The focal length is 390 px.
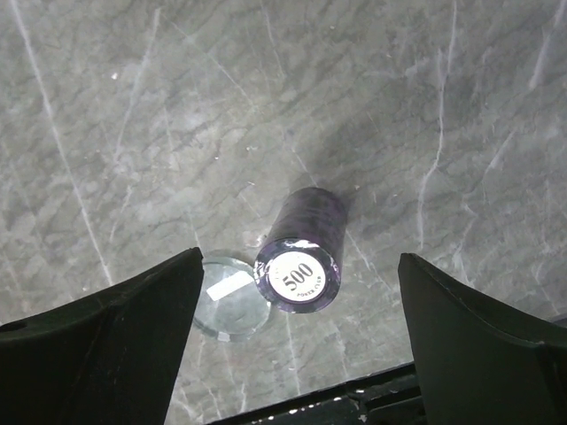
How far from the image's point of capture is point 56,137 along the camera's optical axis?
24.9cm

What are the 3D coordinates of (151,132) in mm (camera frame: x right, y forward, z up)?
(-78, 234, 48)

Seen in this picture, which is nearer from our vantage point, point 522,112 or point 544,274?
point 522,112

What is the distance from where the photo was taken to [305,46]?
198 millimetres

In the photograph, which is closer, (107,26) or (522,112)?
(522,112)

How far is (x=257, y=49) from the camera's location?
0.204 metres

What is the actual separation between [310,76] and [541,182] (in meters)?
0.138

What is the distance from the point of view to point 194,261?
14.1 centimetres

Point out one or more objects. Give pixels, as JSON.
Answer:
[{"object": "clear disc", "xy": [230, 297]}]

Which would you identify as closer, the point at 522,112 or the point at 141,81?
the point at 522,112

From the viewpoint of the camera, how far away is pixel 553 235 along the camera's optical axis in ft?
0.677

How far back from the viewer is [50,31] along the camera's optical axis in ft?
0.734

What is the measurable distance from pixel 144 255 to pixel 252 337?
0.094 meters

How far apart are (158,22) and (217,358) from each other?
8.93 inches

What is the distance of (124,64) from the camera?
222mm

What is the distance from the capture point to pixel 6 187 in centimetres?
27.1

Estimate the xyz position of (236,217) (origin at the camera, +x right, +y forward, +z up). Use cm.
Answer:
(-2.9, 24.4, -0.3)
